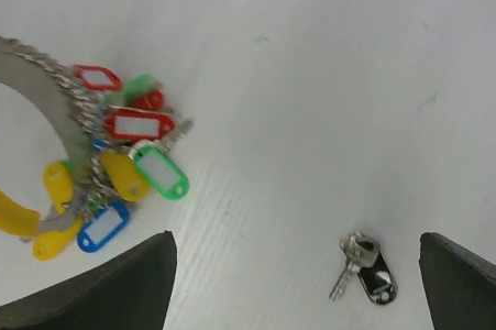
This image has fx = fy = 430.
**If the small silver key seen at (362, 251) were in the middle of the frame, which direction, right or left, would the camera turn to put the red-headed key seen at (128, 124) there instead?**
left

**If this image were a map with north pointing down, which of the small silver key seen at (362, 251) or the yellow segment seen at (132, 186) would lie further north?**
the small silver key

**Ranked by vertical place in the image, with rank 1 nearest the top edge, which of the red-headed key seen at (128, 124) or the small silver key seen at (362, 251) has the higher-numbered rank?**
the small silver key

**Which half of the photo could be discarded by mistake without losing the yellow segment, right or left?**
right

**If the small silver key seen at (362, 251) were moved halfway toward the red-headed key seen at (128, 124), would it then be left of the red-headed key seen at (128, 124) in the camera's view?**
no

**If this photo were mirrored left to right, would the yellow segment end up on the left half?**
no

